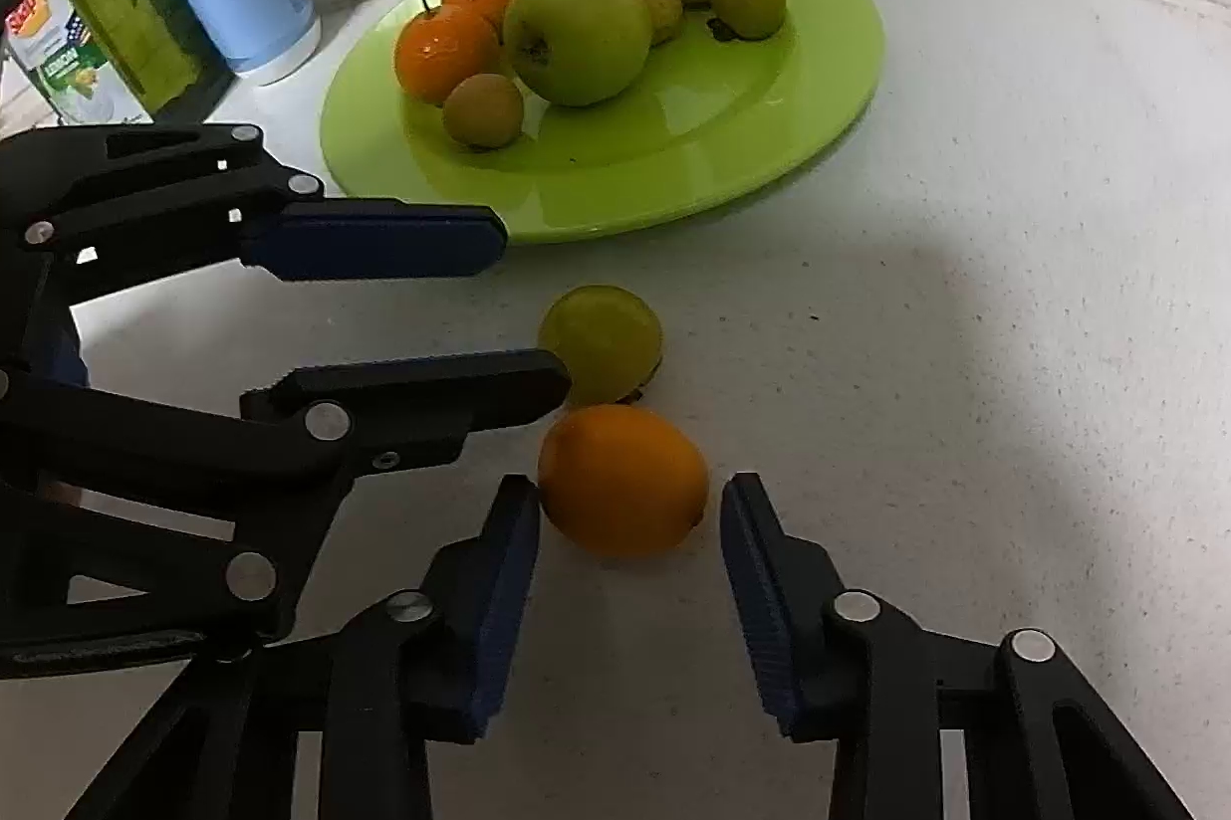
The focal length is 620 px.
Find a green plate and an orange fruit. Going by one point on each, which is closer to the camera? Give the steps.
Green plate: pixel (714, 118), depth ≈ 19.4 cm
Orange fruit: pixel (619, 474), depth ≈ 11.6 cm
Compare the depths: 11.6 < 19.4
Closer to the camera: orange fruit
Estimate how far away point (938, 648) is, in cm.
7.0
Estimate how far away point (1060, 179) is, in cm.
16.9
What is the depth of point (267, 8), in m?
0.249
